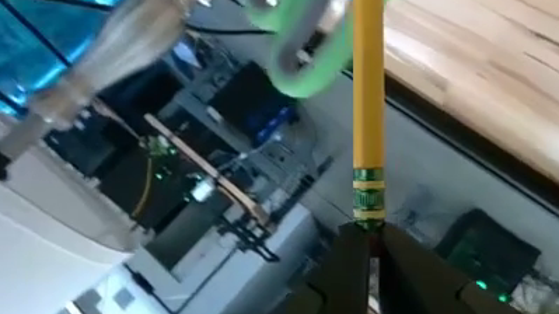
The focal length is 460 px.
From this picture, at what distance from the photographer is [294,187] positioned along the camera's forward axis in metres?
3.759

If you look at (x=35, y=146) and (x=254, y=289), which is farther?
(x=254, y=289)

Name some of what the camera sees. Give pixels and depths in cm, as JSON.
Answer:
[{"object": "yellow wooden pencil", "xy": [367, 66], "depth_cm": 10.1}]

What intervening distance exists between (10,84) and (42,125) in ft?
14.277

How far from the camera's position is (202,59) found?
3.877m

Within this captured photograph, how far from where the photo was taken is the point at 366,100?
0.332ft

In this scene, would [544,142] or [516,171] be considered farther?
[516,171]

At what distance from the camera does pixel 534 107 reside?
1.052ft

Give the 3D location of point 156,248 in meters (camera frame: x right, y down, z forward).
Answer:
(-1.022, 0.776, 3.945)

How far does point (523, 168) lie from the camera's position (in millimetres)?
383

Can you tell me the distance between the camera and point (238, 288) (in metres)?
3.984

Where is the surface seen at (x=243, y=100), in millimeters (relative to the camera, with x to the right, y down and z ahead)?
(-264, -429, 3525)

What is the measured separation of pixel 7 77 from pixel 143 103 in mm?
1216

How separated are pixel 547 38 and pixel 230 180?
11.304 ft

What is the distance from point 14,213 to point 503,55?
0.330 metres

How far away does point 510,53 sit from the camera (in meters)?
0.298

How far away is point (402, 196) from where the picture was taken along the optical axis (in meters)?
3.463
